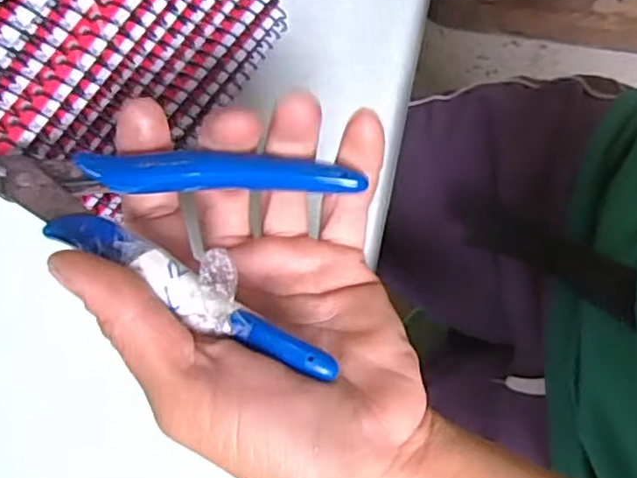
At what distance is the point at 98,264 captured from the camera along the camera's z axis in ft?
0.590

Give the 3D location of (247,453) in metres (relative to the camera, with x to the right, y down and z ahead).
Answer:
(-0.019, 0.056, 0.165)

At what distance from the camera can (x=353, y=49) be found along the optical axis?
12.36 inches

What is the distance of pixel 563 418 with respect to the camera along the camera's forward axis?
14.07 inches

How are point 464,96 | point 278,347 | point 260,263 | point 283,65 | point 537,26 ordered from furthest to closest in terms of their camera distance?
1. point 537,26
2. point 464,96
3. point 283,65
4. point 260,263
5. point 278,347

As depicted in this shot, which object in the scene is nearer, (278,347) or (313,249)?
(278,347)

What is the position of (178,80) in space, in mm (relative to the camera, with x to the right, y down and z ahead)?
(-58, -66, 271)

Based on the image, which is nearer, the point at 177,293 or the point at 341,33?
the point at 177,293

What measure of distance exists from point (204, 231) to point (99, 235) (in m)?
0.039

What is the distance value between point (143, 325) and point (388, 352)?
3.02 inches

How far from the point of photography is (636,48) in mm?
1162

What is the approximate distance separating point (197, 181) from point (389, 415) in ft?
0.307

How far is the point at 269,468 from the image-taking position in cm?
16.6

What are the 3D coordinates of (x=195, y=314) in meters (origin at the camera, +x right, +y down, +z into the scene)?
(-0.035, 0.022, 0.184)

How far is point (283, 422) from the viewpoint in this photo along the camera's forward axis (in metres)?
0.167

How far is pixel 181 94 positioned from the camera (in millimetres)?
273

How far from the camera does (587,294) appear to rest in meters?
0.331

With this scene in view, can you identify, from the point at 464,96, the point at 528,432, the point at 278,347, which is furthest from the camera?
the point at 464,96

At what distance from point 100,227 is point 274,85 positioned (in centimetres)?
14.3

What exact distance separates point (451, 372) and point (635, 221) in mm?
170

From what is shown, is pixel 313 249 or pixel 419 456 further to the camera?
pixel 313 249

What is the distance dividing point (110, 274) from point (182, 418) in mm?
45

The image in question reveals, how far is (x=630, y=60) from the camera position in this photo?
1199 millimetres
